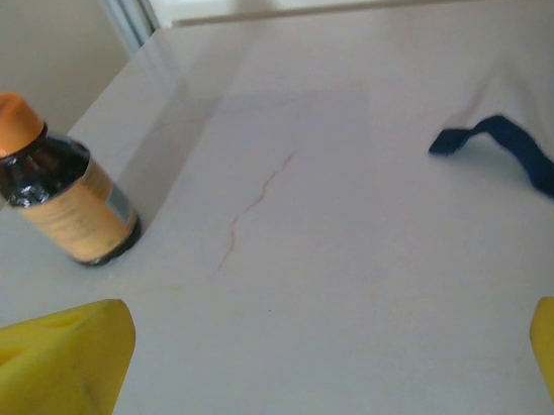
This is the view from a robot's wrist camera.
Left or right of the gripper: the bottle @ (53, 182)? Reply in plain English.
Left.
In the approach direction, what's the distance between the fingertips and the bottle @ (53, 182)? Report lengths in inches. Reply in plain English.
Around 3.9in to go.
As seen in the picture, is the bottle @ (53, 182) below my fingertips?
No.
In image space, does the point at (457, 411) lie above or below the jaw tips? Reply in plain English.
In the photo, the point at (457, 411) is below the jaw tips.
